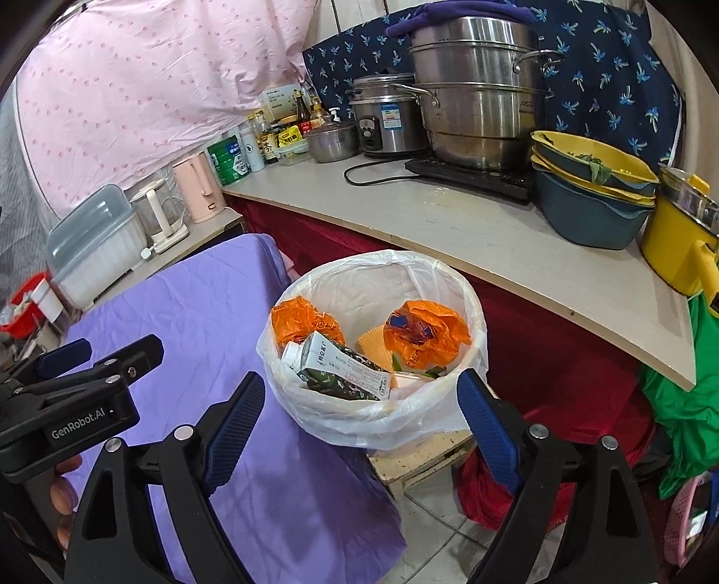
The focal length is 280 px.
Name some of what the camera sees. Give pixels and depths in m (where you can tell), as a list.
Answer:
- purple-covered table (211, 315): 0.410 m
- white plastic bag (405, 265): 0.387 m
- yellow pot (679, 238)
- curved counter (472, 229): 0.390 m
- rice cooker (389, 121): 0.632 m

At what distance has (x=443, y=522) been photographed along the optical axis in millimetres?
655

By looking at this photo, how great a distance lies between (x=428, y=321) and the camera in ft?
0.824

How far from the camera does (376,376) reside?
0.325 meters

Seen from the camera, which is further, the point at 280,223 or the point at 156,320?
the point at 280,223

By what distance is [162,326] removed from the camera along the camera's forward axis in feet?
1.338

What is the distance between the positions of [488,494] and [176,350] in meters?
0.834

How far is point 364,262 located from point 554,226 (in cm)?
31.5

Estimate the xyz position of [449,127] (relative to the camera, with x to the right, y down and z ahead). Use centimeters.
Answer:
(16.3, -32.4, 42.5)

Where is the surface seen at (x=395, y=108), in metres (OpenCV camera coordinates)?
(0.090, -0.512, 0.605)

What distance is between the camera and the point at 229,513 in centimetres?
18.9

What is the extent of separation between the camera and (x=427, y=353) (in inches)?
11.81

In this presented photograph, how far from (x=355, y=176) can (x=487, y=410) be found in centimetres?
67.8

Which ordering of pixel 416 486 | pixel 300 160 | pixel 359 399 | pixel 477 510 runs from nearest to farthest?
1. pixel 359 399
2. pixel 477 510
3. pixel 416 486
4. pixel 300 160

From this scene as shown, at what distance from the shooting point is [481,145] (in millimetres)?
421

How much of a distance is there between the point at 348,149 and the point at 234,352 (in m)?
0.732

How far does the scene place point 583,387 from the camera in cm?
35.7

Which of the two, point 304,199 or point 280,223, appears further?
point 280,223
